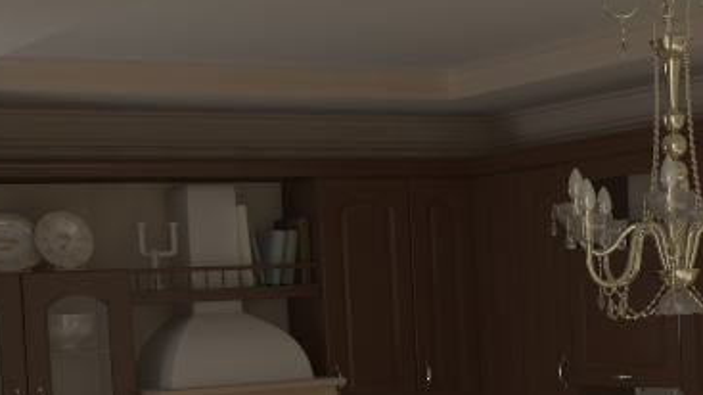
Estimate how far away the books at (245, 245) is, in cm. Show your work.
Edges: (243, 205), (249, 285)
Real size ≈ 30.7 cm
Size in the image = √((249 − 243)² + (285 − 205)²) = 80 px
Focal length ≈ 1700 px
Distance = focal length × real size ÷ size in the image = 1700 × 30.7 ÷ 80 = 652.4 cm
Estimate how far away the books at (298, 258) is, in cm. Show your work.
Edges: (291, 217), (299, 284)
Real size ≈ 26.1 cm
Size in the image = √((299 − 291)² + (284 − 217)²) = 67 px
Distance = focal length × real size ÷ size in the image = 1700 × 26.1 ÷ 67 = 662.2 cm
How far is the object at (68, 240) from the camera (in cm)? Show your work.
Edges: (34, 240), (94, 240)
Real size ≈ 21.3 cm
Size in the image = 94 − 34 = 60 px
Distance = focal length × real size ÷ size in the image = 1700 × 21.3 ÷ 60 = 603.5 cm
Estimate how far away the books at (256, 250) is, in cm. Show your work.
Edges: (244, 207), (262, 283)
Real size ≈ 29.9 cm
Size in the image = √((262 − 244)² + (283 − 207)²) = 78 px
Distance = focal length × real size ÷ size in the image = 1700 × 29.9 ÷ 78 = 651.7 cm
